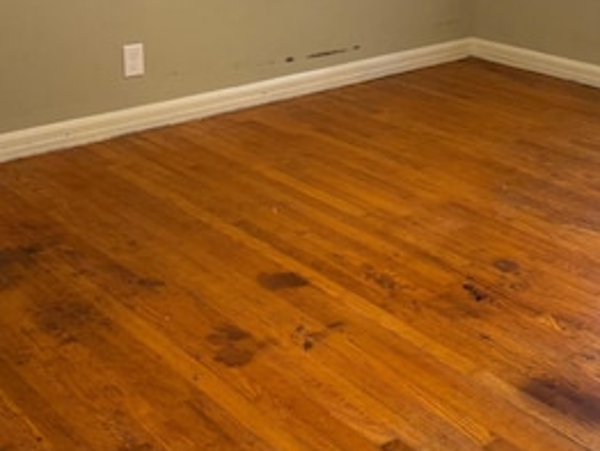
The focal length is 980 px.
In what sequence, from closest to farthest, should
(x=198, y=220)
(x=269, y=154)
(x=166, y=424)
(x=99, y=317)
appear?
(x=166, y=424) → (x=99, y=317) → (x=198, y=220) → (x=269, y=154)

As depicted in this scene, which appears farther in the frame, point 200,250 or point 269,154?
point 269,154

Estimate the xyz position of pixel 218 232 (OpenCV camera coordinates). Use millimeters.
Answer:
(-242, 16, 2991)

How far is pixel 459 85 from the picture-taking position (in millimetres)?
4454

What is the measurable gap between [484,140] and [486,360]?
1595 millimetres

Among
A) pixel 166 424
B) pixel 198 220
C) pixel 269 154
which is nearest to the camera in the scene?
pixel 166 424

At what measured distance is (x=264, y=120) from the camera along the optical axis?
13.1 ft

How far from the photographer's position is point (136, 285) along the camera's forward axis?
2.69 m

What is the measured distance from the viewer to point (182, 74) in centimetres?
392

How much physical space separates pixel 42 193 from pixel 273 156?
2.70 ft

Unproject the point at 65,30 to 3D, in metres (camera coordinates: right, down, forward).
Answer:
(-0.85, -0.71, 3.56)

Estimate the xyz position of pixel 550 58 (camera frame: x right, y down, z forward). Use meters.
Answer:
(1.20, -0.80, 4.54)

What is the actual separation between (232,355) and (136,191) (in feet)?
3.61

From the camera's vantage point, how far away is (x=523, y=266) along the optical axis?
2.77 meters

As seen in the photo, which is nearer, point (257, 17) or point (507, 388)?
point (507, 388)

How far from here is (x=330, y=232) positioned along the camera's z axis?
2.99 m

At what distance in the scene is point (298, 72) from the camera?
4.30 meters

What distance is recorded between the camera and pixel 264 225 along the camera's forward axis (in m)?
3.04

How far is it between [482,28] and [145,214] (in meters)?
2.41

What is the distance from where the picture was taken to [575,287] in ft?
8.69

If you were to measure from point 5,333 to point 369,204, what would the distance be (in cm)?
122

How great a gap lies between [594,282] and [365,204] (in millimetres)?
817

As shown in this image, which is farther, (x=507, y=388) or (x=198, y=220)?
(x=198, y=220)
